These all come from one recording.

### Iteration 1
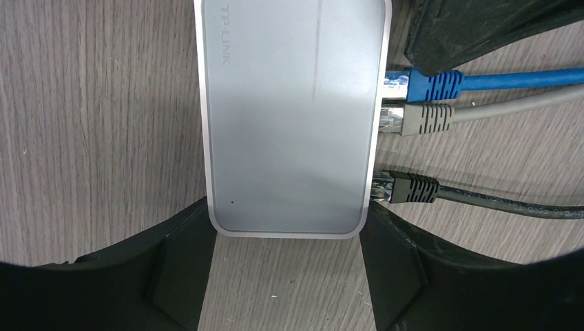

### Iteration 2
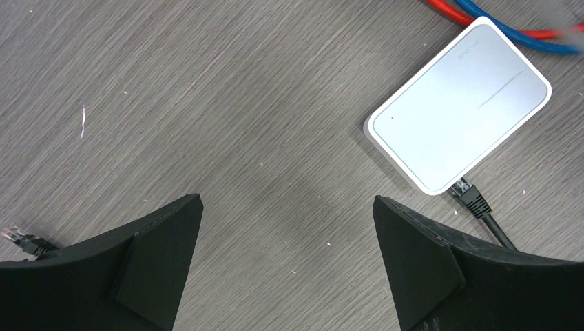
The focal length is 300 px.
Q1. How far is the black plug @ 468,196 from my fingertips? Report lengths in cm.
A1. 13.1 cm

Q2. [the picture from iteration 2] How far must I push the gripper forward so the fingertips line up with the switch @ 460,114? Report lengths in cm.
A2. 6.5 cm

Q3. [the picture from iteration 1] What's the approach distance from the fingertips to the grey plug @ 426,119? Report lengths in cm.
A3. 1.2 cm

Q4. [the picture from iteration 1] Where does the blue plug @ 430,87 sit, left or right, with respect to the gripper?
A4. Right

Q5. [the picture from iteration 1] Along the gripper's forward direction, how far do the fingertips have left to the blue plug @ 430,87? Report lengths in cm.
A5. 1.8 cm

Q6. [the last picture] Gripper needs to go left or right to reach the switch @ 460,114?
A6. Right

